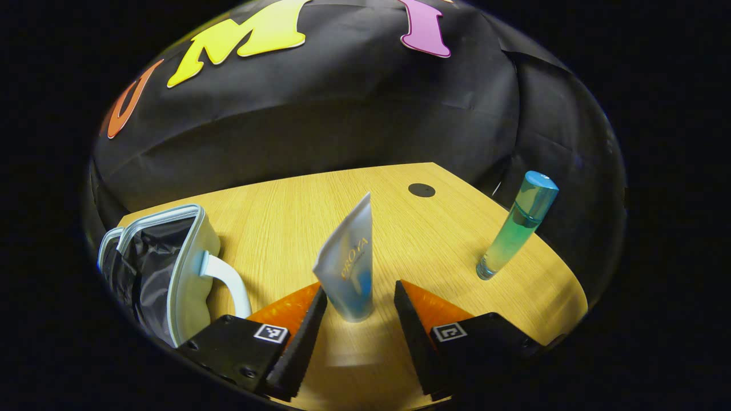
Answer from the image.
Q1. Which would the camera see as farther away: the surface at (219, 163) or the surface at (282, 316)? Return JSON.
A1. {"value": "surface at (219, 163)"}

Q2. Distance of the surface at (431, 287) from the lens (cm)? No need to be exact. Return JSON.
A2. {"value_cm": 16}

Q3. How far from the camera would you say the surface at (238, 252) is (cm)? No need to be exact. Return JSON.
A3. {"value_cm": 19}

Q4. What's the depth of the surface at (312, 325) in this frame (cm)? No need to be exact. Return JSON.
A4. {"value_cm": 8}

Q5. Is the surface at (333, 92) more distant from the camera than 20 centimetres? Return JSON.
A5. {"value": true}

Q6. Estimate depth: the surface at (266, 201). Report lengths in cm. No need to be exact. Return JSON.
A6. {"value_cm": 30}

